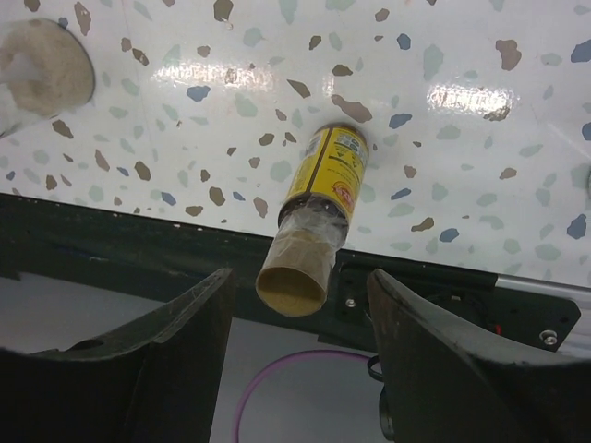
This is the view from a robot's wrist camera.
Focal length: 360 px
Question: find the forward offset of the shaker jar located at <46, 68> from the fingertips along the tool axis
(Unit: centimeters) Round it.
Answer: 15

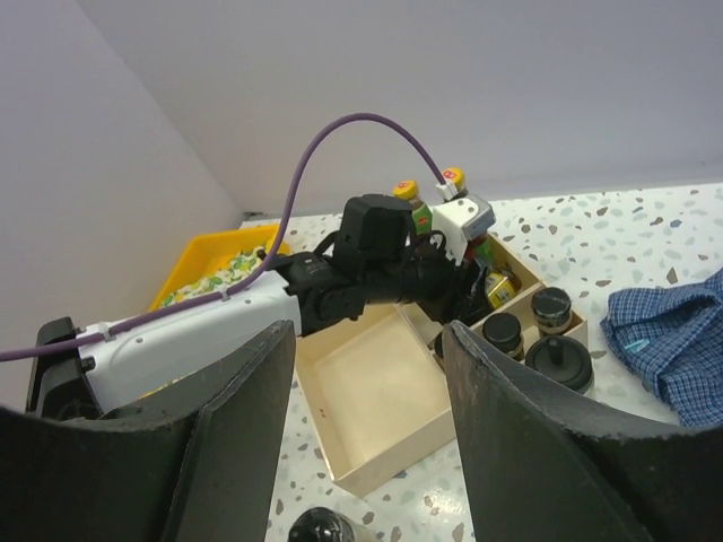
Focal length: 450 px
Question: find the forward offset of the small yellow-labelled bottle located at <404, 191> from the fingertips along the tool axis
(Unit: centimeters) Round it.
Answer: 30

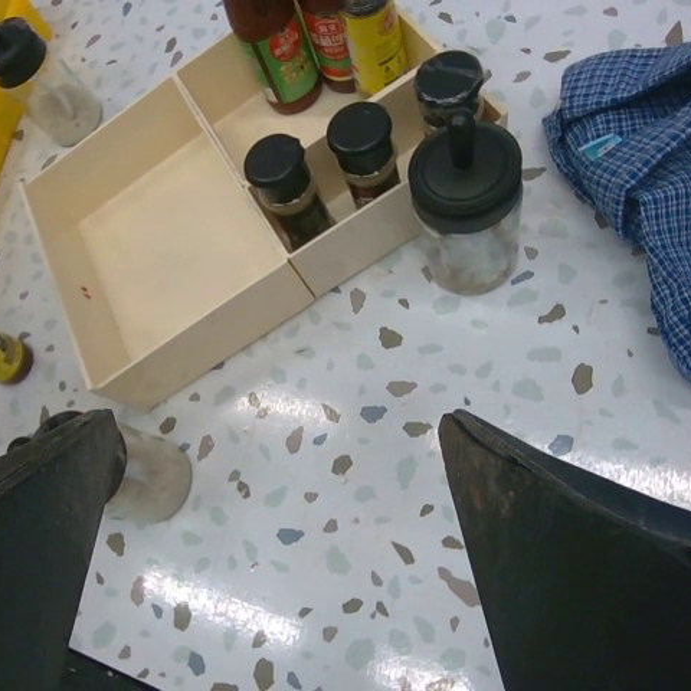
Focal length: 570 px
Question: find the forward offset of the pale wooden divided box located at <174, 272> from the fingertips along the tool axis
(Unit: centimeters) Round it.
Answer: 29

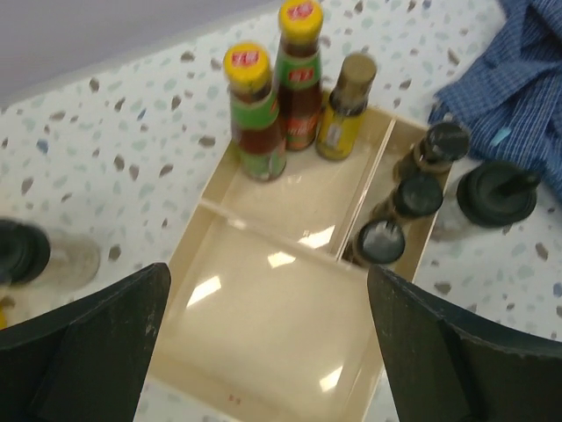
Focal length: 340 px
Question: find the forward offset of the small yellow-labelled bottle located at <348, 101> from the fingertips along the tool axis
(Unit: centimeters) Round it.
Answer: 20

